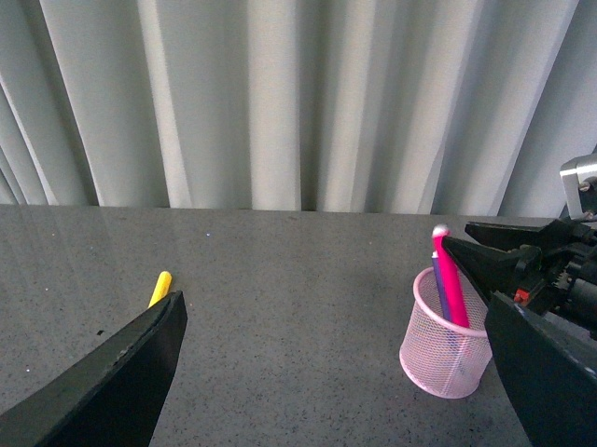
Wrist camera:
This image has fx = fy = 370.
Horizontally speaking, is the pink pen at (449, 269) right of the tool tip? -> yep
How much approach distance remains between the fingertips and the pink pen at (449, 269) in mm? -> 172 mm
